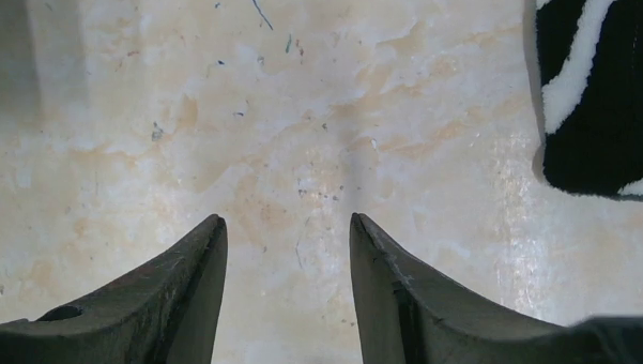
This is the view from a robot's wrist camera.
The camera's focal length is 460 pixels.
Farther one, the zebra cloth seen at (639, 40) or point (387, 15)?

Point (387, 15).

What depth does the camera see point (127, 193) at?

About 301 mm.

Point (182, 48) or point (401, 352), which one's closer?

Point (401, 352).

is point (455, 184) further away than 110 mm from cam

Yes.

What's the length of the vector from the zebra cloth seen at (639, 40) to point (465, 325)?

About 205 mm.

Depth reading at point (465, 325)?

About 67 mm.

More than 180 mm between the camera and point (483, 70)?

Yes.

